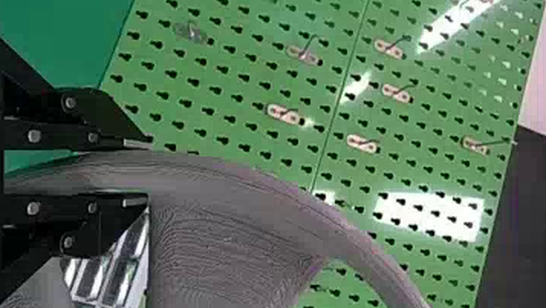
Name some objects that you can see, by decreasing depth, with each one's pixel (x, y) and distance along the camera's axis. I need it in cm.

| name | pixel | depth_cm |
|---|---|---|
| metal pegboard hook | [468, 143] | 84.1 |
| metal pegboard hook | [392, 49] | 81.5 |
| metal pegboard hook | [399, 94] | 81.0 |
| metal pegboard hook | [357, 141] | 77.9 |
| metal pegboard hook | [305, 55] | 76.6 |
| metal pegboard hook | [292, 117] | 75.1 |
| metal pegboard hook | [190, 31] | 70.6 |

